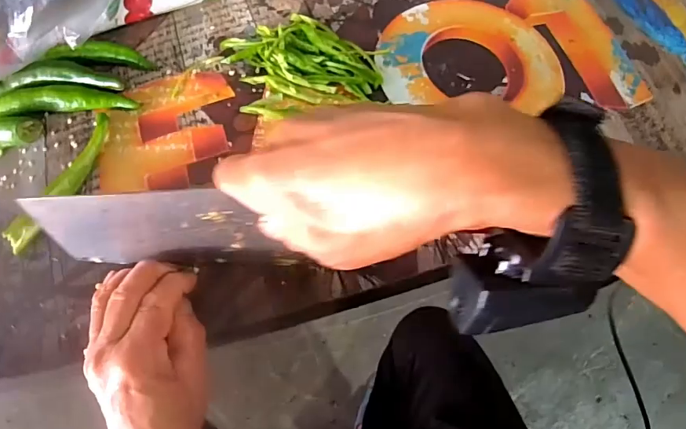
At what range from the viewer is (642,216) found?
15.2cm

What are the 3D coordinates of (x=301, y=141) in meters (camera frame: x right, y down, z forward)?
(-0.016, -0.029, 0.191)

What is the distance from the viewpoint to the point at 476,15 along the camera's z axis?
1.230 feet

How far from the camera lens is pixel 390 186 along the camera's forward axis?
165 millimetres

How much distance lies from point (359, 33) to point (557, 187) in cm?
25.6

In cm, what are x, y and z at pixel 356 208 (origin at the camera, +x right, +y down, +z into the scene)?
(0.5, -0.2, 17.4)

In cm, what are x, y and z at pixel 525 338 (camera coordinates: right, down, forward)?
(40.3, 25.5, 96.6)

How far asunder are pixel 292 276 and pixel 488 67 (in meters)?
0.219

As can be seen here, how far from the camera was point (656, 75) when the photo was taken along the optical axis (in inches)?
13.91

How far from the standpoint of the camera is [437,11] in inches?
14.72

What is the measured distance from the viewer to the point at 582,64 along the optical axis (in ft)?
1.165

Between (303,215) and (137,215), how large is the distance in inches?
4.08

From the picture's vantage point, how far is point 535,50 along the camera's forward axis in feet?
1.183

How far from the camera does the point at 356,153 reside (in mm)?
173

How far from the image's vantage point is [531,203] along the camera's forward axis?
0.154 metres
